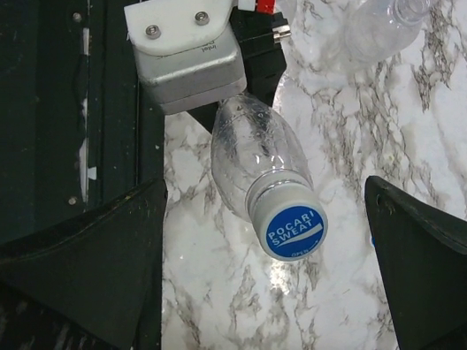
In a NumPy image array indexed as img[row, col] with row 0 at the top, is the row index of the bottle seen at [385, 25] larger than that of the cap seen at [288, 217]? -> no
With focus locked on the cap seen at [288, 217], does the bottle seen at [385, 25] sit in front of the focus or behind the focus? -> behind the focus
If this photo were converted to a disparity image with closer points shown lighter, which would be lighter, the cap seen at [288, 217] or the bottle seen at [385, 25]? -> the cap
If I rotate the picture 90 degrees clockwise, is the gripper below or above the bottle seen at [385, 25]? -> above
If this camera image were flipped horizontally once, which side of the bottle seen at [385, 25] would the cap seen at [288, 217] be on: right or left? -> right
